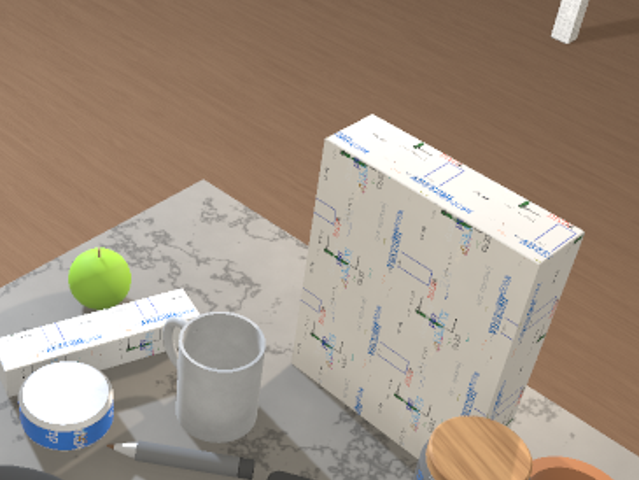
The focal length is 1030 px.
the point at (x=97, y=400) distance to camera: 89 cm
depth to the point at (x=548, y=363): 206 cm
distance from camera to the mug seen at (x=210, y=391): 88 cm
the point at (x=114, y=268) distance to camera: 101 cm
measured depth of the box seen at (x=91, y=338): 95 cm
